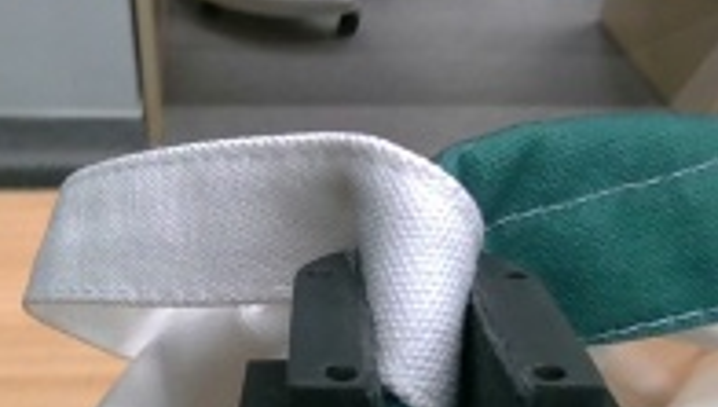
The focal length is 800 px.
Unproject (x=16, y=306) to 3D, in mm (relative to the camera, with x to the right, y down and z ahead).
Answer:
(-164, 49, 371)

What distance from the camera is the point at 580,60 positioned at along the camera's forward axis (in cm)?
199.3

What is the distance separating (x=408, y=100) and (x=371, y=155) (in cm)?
166.6

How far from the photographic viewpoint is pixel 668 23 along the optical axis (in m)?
1.87

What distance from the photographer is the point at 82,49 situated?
1.37 m

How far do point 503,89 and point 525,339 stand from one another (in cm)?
179.5

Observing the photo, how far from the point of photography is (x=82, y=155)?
144.2cm

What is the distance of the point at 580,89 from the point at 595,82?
6.3 cm

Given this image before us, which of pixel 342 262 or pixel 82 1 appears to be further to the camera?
pixel 82 1

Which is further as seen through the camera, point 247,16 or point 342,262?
point 247,16

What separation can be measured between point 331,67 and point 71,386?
1.54m

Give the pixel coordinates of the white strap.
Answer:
(283, 229)

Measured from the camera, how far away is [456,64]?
1.90 metres

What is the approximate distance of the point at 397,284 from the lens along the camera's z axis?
0.307 feet

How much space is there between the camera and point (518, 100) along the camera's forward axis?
179.9cm

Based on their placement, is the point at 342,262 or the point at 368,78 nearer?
the point at 342,262

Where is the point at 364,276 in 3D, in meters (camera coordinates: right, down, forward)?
(0.001, 0.009, 0.098)

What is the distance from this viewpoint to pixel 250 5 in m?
1.86
